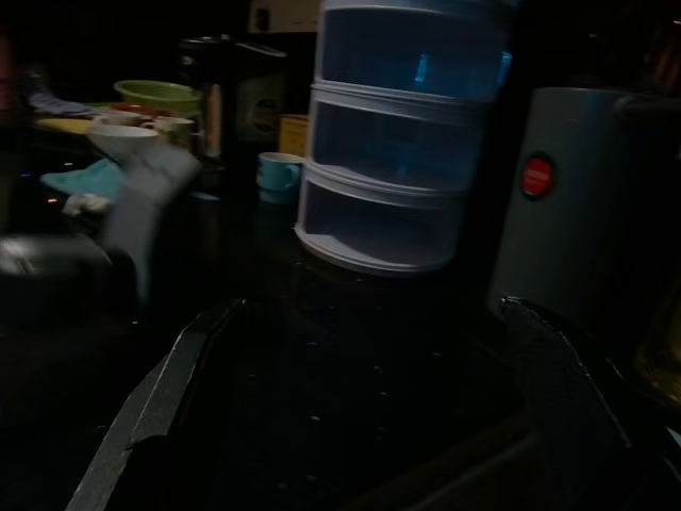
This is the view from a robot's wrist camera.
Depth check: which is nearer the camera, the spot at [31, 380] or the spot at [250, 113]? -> spot at [31, 380]
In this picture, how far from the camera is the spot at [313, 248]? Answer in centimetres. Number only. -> 54.6
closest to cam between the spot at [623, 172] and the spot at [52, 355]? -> spot at [52, 355]
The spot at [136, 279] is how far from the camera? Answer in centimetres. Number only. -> 29.1
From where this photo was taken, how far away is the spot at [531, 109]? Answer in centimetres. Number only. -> 40.5
